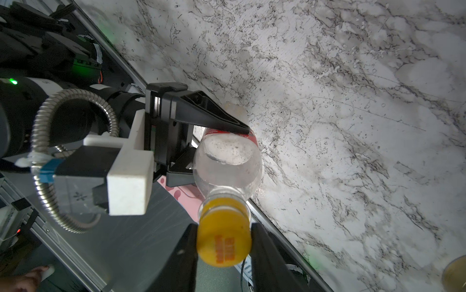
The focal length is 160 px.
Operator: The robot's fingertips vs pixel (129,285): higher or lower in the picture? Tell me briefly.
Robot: In the picture, the robot's fingertips appear higher than pixel (129,285).
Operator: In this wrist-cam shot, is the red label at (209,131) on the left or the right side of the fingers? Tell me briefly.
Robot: To center on the red label at (209,131), the arm must translate left.
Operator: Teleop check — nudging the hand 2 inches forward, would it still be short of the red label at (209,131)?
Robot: yes
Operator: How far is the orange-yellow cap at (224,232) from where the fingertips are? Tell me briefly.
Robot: The gap from the gripper tips to the orange-yellow cap at (224,232) is around 20 millimetres.
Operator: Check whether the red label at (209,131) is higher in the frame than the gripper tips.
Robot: Yes.
